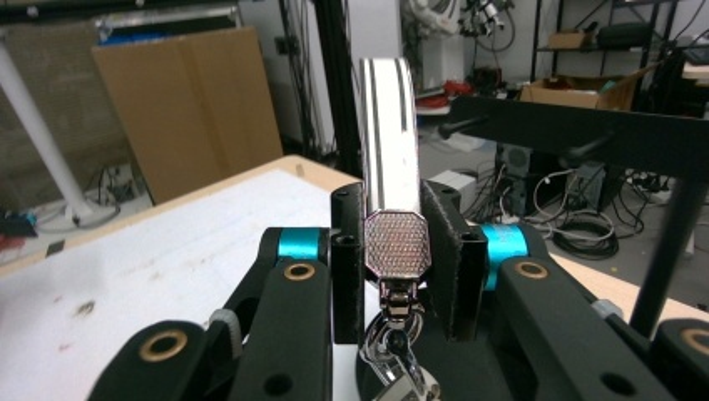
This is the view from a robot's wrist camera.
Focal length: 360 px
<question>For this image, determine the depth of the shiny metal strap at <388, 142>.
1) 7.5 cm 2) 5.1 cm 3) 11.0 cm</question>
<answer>3</answer>
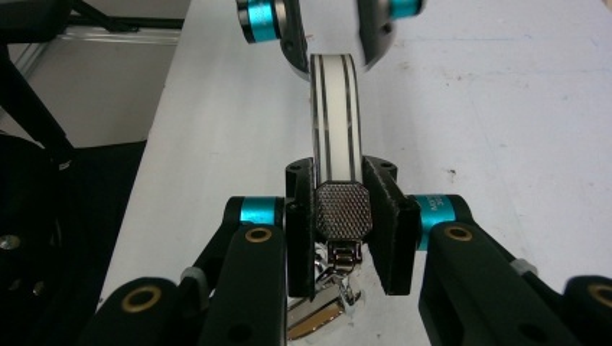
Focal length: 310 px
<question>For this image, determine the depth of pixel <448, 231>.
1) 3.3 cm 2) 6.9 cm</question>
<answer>2</answer>
